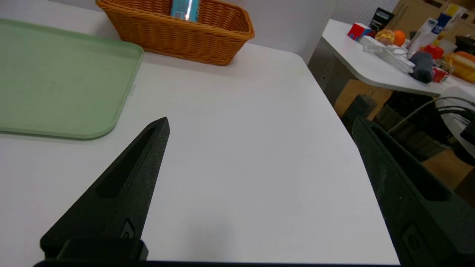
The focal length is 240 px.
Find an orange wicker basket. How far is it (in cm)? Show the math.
Position in the image: (206, 42)
Edges: (106, 14), (251, 38)
Span in pixels = sqrt((251 - 106)^2 + (38 - 14)^2) = 147 px
Real span ≈ 26.2 cm
Depth = focal length * real span / span in pixels = 240 * 26.2 / 147 = 42.8 cm
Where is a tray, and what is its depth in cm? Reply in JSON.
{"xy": [68, 69], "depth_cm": 37.7}
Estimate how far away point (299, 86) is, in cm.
54.7
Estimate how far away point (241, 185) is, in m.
0.304
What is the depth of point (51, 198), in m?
0.234
